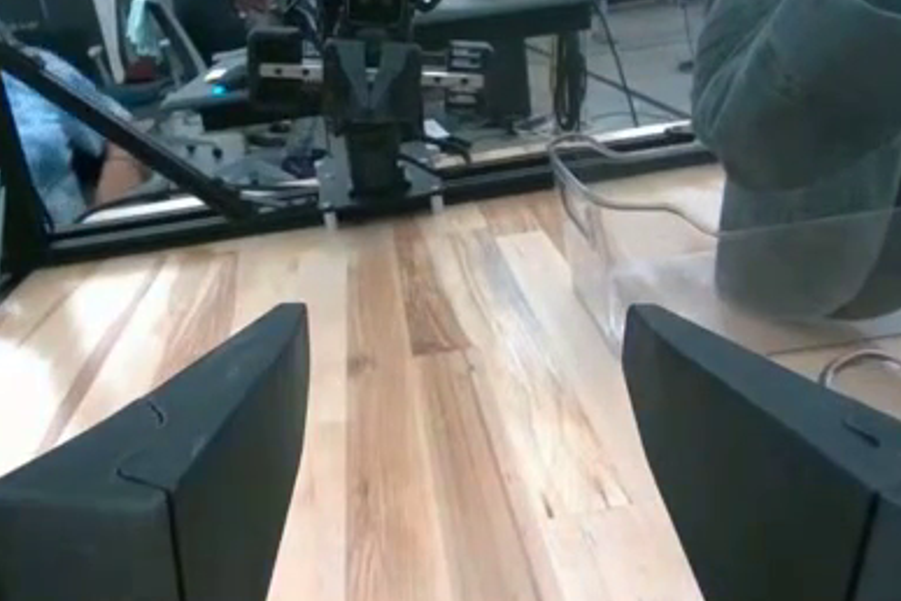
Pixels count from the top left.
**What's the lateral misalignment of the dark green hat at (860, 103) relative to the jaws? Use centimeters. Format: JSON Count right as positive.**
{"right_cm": 22.2}

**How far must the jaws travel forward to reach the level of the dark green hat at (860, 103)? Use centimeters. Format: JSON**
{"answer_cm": 27.8}

